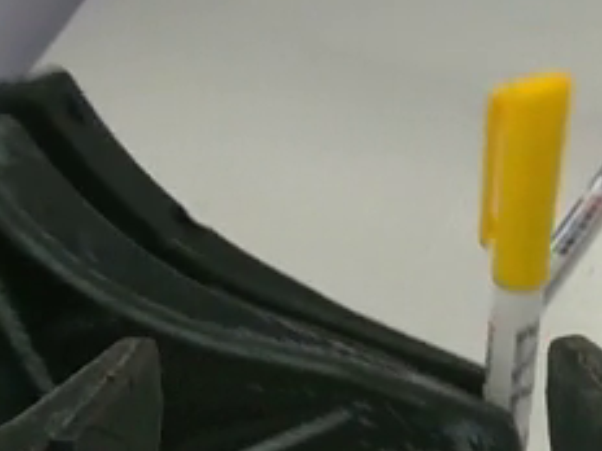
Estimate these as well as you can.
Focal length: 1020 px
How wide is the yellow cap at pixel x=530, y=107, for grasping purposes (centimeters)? ~1.3 centimeters
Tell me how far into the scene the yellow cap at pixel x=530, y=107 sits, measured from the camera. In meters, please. ~0.178 meters
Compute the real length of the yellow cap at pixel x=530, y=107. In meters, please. ~0.042 meters
